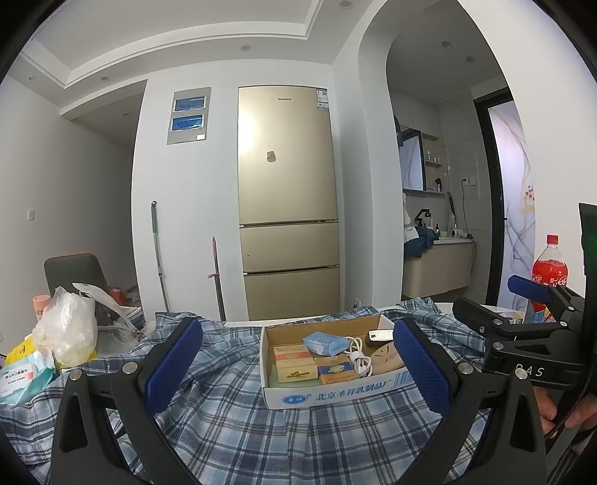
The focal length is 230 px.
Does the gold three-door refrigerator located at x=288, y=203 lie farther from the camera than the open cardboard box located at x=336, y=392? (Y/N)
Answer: Y
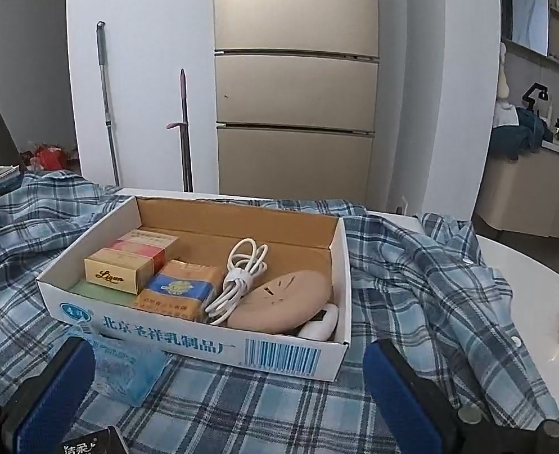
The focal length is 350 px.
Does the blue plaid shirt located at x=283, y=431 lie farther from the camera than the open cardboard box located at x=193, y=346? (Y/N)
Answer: N
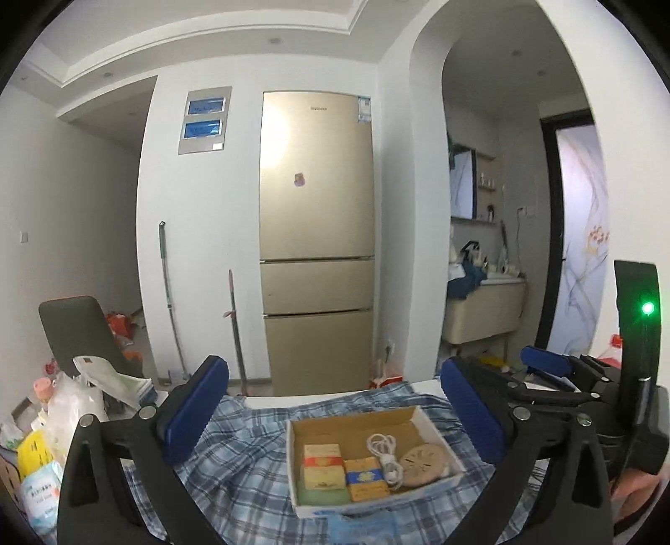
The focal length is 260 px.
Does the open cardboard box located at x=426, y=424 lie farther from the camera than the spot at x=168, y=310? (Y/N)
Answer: N
